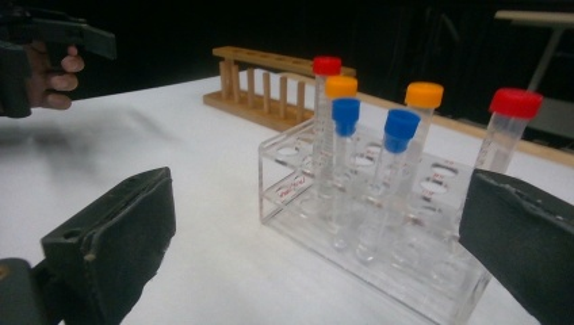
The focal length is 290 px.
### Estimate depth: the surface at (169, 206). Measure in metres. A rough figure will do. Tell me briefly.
The depth of the surface at (169, 206) is 0.08 m.

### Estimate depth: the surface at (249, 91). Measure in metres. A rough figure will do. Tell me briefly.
The depth of the surface at (249, 91) is 0.43 m.

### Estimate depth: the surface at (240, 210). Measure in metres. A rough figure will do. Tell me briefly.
The depth of the surface at (240, 210) is 0.26 m.

